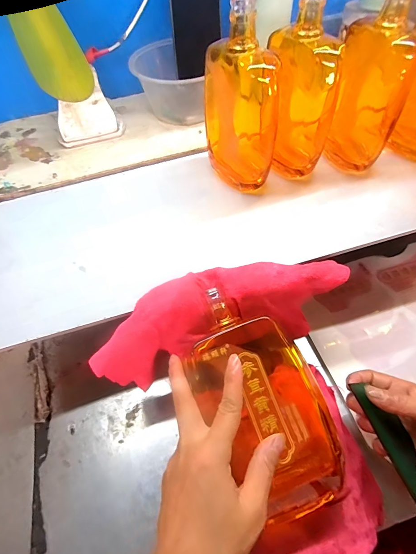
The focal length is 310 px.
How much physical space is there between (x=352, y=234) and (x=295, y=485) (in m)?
0.291

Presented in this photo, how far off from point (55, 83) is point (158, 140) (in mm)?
155

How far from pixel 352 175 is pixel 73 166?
408 mm

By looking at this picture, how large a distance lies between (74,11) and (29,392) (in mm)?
611

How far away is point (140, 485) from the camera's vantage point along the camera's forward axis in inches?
13.15

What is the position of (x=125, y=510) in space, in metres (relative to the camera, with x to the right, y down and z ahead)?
(-0.086, 0.243, 0.322)

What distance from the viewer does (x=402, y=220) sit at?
386 mm

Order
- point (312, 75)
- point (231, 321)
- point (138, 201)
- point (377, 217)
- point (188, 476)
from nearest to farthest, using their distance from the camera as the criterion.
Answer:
1. point (188, 476)
2. point (231, 321)
3. point (312, 75)
4. point (377, 217)
5. point (138, 201)

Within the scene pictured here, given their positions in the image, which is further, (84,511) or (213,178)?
(213,178)

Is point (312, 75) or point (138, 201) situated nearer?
point (312, 75)

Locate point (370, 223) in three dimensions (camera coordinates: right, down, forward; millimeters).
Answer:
(206, -69, 392)

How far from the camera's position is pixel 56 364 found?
1.387 feet

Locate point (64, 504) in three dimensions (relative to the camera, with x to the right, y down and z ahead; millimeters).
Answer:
(-156, 246, 333)

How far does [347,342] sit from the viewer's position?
1.351 ft

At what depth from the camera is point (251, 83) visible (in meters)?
0.329

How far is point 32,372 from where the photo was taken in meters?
0.416

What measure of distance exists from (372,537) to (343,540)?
2.7cm

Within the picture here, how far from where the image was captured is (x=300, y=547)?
10.20 inches

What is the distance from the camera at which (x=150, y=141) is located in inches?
19.08

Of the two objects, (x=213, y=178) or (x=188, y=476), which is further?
(x=213, y=178)

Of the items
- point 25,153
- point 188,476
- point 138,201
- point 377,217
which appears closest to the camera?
point 188,476

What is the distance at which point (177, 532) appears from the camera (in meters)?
0.206

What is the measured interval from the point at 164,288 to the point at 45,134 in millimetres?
408
